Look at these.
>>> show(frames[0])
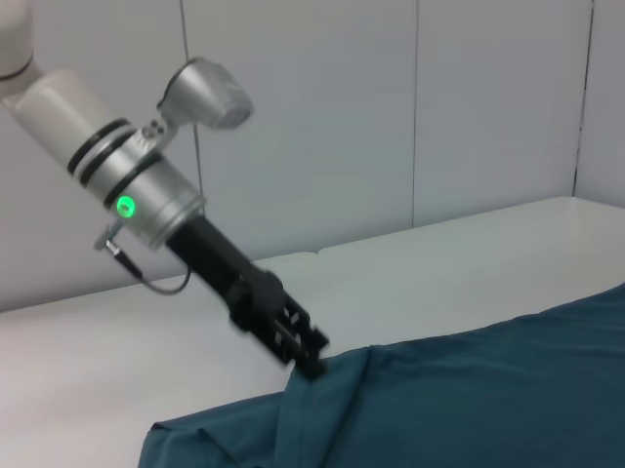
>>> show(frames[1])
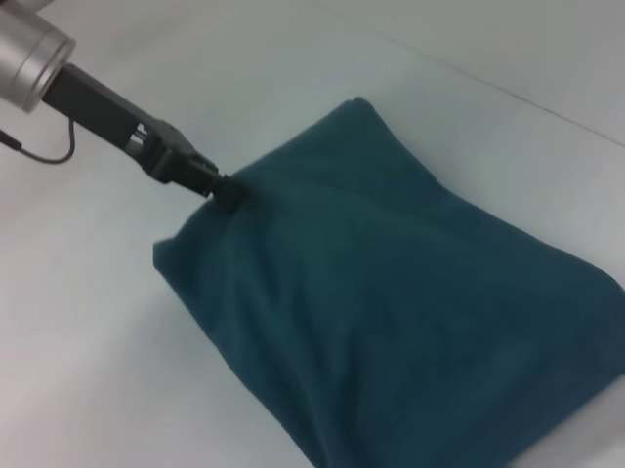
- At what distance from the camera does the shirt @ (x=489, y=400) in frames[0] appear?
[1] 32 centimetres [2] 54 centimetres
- 2
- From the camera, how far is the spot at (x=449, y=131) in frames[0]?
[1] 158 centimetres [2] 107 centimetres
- 2
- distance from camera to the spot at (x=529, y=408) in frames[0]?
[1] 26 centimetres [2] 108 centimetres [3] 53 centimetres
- 3
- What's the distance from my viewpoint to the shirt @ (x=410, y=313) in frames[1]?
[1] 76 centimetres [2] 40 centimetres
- 2
